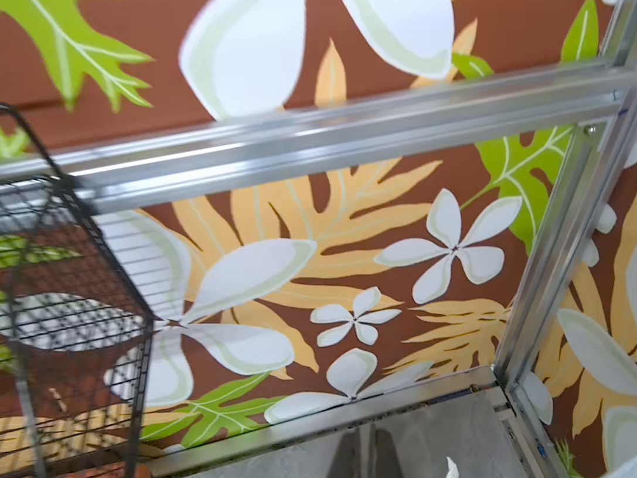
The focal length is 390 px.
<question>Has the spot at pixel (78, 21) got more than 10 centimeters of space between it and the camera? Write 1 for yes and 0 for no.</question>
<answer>1</answer>
